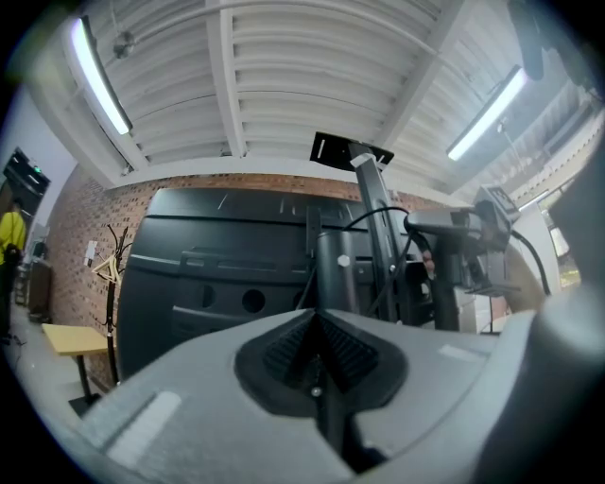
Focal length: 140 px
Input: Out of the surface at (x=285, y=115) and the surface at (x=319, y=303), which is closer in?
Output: The surface at (x=319, y=303).
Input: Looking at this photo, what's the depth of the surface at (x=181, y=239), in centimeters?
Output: Roughly 24.9 centimeters.
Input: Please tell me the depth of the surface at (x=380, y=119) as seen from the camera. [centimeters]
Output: Roughly 102.5 centimeters.
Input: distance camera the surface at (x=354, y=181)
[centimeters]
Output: Roughly 133.2 centimeters.
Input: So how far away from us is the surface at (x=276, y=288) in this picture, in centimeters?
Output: Roughly 17.9 centimeters.
